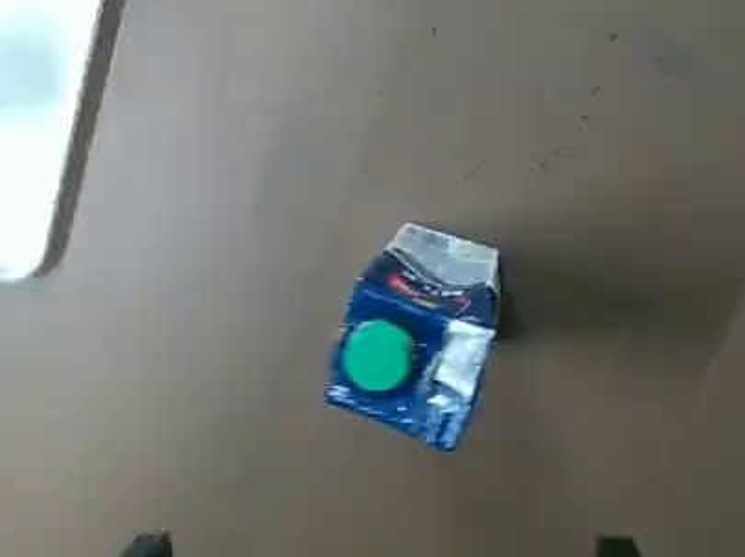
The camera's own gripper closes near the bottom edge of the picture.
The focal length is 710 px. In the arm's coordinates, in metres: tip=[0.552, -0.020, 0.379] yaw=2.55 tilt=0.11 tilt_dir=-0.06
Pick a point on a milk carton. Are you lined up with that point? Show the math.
Milk carton: at (411, 339)
Where the gripper would land: (448, 343)
Offset right in the picture ≈ -0.019 m
Offset up in the picture ≈ 0.001 m
Picture right, in the arm's axes = (cos(yaw), sin(yaw)) = (cos(2.55), sin(2.55)) = (-0.830, 0.558)
Picture up, in the arm's axes = (-sin(yaw), cos(yaw)) = (-0.558, -0.830)
Move = offset right × picture right + offset up × picture up = -0.019 × (-0.830, 0.558) + 0.001 × (-0.558, -0.830) = (0.015, -0.011) m
New position = tip + move = (0.552, -0.020) + (0.015, -0.011) = (0.567, -0.031) m
Length of the move = √(0.015² + (-0.011)²) = 0.019 m
Lined up (within 0.02 m)? 0.019 < 0.02, so yes
